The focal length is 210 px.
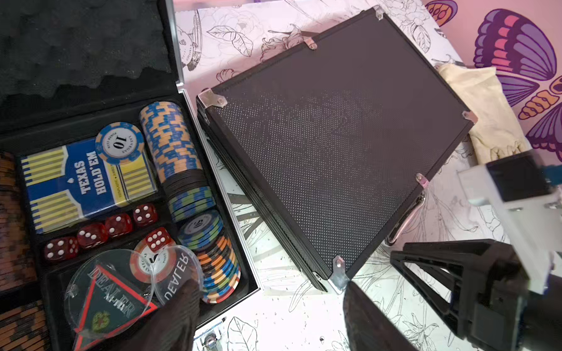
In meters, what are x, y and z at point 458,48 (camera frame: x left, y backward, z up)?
(-0.377, -0.465, 0.254)

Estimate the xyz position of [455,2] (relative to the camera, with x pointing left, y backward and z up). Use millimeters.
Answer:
(-358, -445, 332)

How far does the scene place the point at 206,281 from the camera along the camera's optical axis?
0.174m

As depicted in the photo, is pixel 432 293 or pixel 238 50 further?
pixel 238 50

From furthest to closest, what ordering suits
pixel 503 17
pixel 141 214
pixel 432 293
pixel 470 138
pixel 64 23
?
pixel 503 17
pixel 470 138
pixel 432 293
pixel 141 214
pixel 64 23

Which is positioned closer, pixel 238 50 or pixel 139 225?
pixel 139 225

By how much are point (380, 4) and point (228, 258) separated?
0.507 metres

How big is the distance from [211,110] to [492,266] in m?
0.259

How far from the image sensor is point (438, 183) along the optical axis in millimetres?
325

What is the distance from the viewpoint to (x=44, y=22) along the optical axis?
0.390 feet

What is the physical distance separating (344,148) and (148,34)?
19.1 centimetres

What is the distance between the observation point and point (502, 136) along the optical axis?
361mm

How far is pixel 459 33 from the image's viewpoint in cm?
45.5

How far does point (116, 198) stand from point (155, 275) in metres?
0.070

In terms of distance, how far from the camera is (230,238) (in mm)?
196

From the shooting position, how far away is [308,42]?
24.2 cm

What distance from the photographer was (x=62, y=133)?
168 millimetres

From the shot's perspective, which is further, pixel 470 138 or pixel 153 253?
pixel 470 138

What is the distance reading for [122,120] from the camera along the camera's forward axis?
0.620ft

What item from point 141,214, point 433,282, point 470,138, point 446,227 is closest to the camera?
point 141,214

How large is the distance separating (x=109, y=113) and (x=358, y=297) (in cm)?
22.6

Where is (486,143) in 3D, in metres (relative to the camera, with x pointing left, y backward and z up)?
(-0.329, -0.354, 0.048)

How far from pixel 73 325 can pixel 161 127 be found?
15.5 centimetres
